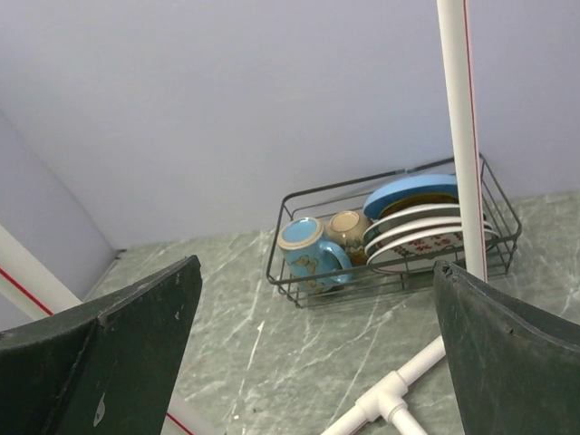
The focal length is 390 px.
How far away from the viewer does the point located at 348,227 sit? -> The depth is 72.0 centimeters.
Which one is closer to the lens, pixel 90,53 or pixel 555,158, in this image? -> Pixel 555,158 is in front.
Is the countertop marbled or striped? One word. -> Marbled
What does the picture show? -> A gripper's dark fingers face a wire dish rack holding mugs and plates on a grey-green surface, with white pipes in the foreground.
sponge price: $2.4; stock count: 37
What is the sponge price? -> $2.4
